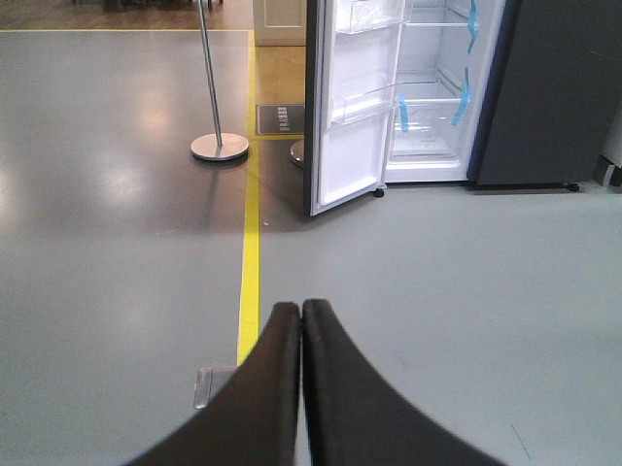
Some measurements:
Q: What's the depth of the spot at pixel x=503, y=427 in this frame? A rough figure will do. Use a full sentence.
A: Along the camera's viewing axis, the spot at pixel x=503, y=427 is 1.1 metres out.
Q: Which is the closer of the two, the spot at pixel x=63, y=328 or the spot at pixel x=22, y=117? Use a full sentence.
A: Comparing the spot at pixel x=63, y=328 and the spot at pixel x=22, y=117, the smaller distance from the camera belongs to the spot at pixel x=63, y=328.
Q: Is it more than 1 metre from the camera to the spot at pixel x=615, y=164? Write 1 for yes and 0 for no.
A: 1
Q: Tell me: the spot at pixel x=431, y=25 or the spot at pixel x=542, y=113, which is nearer the camera? Use a full sentence.
A: Of the spot at pixel x=542, y=113 and the spot at pixel x=431, y=25, the one nearer the lens is the spot at pixel x=542, y=113.
Q: How far off is the spot at pixel x=348, y=139 from whoever took this picture? A rough figure will do. Use a full sentence.
A: The spot at pixel x=348, y=139 has a depth from the camera of 1.7 metres.
Q: If you stretched a string from the spot at pixel x=431, y=25 straight to the spot at pixel x=503, y=427, how long would it be? A rough figure will do. Use a full sentence.
A: Measured point to point, the spot at pixel x=431, y=25 and the spot at pixel x=503, y=427 are 1.6 metres apart.
